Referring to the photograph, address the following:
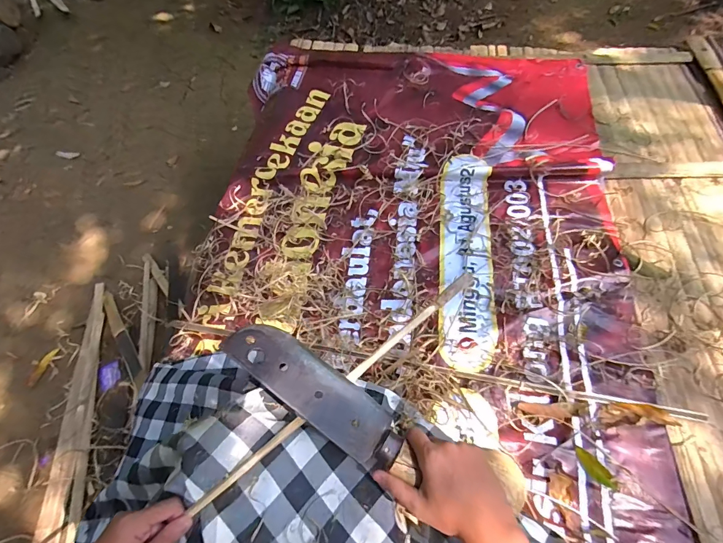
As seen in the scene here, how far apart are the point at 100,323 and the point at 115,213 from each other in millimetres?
477

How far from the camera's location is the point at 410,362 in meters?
0.62

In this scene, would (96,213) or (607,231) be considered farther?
(96,213)

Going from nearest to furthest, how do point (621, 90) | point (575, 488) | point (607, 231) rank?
point (575, 488) → point (607, 231) → point (621, 90)

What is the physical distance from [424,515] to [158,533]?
0.889ft

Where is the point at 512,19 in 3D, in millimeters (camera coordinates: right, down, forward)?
(829, -1378, 2080)

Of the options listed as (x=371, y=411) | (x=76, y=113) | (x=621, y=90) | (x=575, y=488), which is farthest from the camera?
(x=76, y=113)

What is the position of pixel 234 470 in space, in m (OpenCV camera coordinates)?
(-0.140, 0.219, 0.419)

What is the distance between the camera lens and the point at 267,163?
93.4cm

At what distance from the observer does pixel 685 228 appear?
2.497 feet

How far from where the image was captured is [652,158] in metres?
0.86

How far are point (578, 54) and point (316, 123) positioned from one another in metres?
0.76

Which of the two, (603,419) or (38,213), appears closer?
(603,419)

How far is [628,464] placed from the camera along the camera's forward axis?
1.788ft

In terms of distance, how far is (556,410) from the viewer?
1.916ft

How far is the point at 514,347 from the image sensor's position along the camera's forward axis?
649 millimetres

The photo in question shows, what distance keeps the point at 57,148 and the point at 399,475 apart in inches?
80.89

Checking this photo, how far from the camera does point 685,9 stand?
2004 millimetres

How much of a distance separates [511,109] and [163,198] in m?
1.32

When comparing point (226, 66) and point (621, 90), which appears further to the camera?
point (226, 66)

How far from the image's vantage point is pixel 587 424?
22.46 inches

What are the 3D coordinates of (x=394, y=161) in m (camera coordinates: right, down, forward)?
(0.075, -0.248, 0.855)

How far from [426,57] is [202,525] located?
45.11 inches
